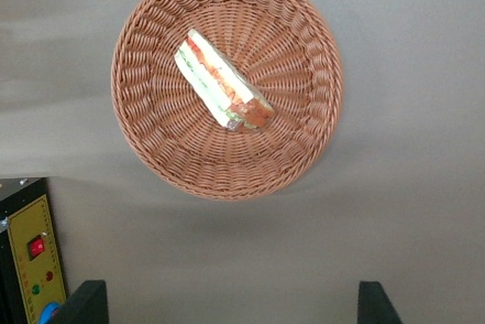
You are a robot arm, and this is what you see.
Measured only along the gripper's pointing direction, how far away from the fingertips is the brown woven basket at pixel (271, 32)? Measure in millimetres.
around 422 mm

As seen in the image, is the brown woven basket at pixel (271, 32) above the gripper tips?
yes

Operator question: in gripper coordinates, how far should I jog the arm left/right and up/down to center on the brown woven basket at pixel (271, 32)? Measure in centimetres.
right by 1.8 cm, up by 13.9 cm

